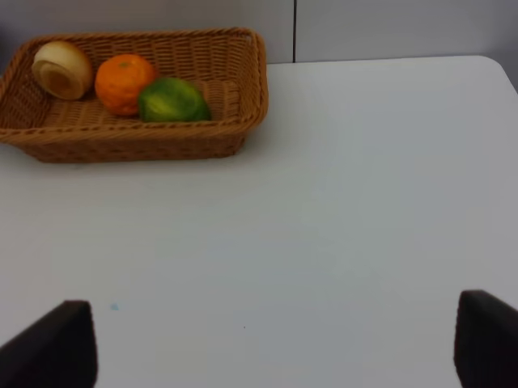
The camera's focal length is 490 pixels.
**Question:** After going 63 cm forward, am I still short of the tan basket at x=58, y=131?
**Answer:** no

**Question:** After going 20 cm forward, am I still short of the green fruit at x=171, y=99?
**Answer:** yes

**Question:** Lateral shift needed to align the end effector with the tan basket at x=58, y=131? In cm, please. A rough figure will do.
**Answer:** left: 20 cm

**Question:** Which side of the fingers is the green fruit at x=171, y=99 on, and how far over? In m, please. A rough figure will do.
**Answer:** left: 0.09 m

